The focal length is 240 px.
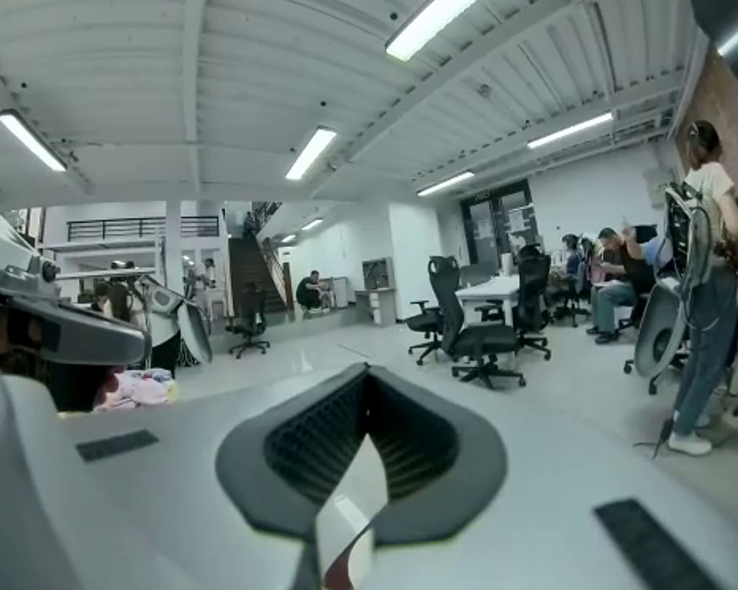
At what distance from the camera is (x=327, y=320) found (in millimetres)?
4679

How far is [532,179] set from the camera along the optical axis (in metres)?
3.731

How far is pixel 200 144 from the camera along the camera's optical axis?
1.965m

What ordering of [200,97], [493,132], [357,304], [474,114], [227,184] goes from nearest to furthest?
1. [200,97]
2. [474,114]
3. [493,132]
4. [227,184]
5. [357,304]

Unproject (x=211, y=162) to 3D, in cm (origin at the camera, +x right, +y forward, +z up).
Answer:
(-216.5, 257.5, 171.7)

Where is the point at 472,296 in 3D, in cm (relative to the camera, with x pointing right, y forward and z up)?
(96.9, 214.8, -3.5)

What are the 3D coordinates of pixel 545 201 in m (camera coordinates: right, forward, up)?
(3.386, 3.681, 1.663)

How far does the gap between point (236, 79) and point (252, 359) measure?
3.319m

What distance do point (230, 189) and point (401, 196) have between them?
3.075 metres

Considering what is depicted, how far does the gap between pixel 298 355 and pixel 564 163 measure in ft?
18.309

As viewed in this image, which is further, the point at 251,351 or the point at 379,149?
the point at 251,351

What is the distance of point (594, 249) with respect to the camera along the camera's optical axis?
7.482ft

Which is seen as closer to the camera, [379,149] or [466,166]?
[379,149]

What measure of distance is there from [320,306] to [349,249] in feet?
4.781

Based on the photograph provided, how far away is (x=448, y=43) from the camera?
1.231 metres

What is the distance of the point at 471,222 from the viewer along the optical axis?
4890 millimetres

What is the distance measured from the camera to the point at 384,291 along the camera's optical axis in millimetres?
4367

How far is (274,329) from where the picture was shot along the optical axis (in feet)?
13.399

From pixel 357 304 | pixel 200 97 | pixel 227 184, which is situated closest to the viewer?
pixel 200 97

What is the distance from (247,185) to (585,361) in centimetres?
497.8

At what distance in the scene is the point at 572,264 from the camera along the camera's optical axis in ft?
8.147

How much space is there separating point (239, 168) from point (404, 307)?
11.668 feet

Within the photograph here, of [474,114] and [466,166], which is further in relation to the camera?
[466,166]
